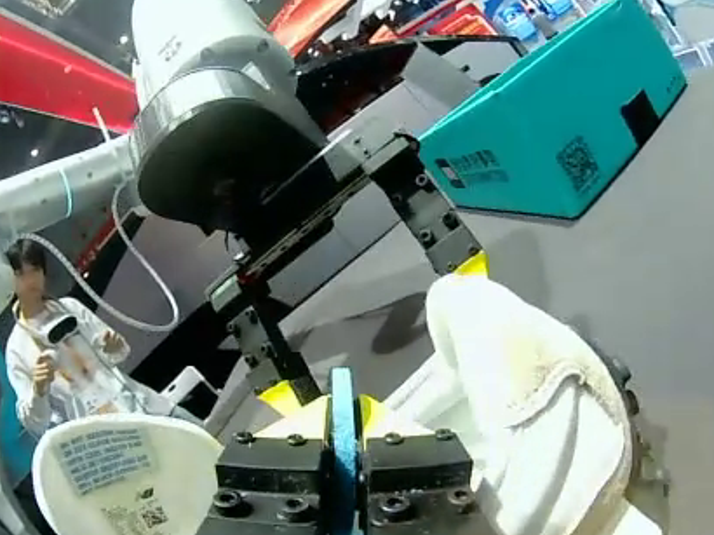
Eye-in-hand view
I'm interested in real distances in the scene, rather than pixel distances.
Point column 491, row 220 lies at a distance from point column 305, row 209 of about 14.4 inches.
Looking through the camera, point column 255, row 379 is about 6.9 inches away.
Point column 627, row 347 has a depth from the camera of 6.3 inches.
The camera sees point column 491, row 220 at a depth of 18.6 inches.
The distance from point column 260, row 53 to point column 627, row 347 is 10.6 inches.
The camera depth at point column 260, row 53 is 7.4 inches.
